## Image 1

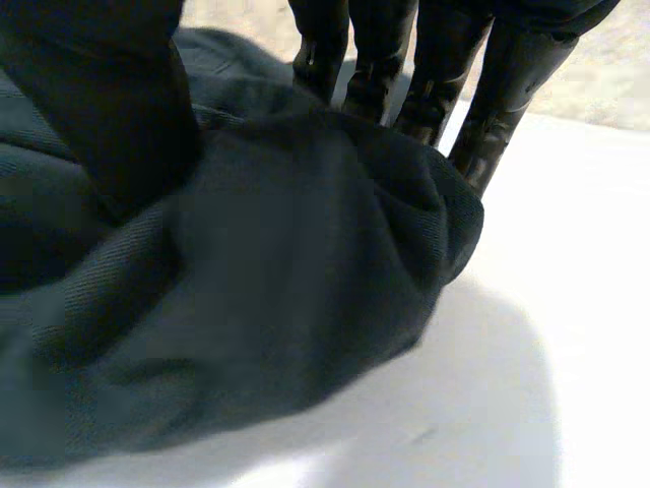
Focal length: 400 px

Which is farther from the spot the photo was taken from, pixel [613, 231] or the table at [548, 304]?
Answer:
Pixel [613, 231].
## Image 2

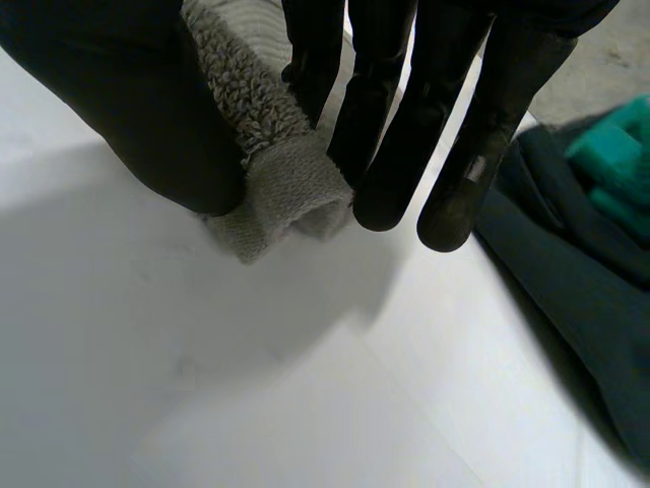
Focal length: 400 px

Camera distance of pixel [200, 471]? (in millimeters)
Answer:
Approx. 87 mm.
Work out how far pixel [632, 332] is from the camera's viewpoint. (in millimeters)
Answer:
Approx. 182 mm.
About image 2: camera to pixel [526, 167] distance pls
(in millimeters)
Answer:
Approx. 219 mm.
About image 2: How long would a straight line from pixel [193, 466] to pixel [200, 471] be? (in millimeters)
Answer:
Approx. 2 mm.
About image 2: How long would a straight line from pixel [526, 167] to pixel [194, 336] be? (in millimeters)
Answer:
Approx. 197 mm.
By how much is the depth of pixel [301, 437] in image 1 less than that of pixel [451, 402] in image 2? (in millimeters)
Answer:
42 mm.
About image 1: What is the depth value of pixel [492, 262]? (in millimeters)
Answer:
Approx. 183 mm.
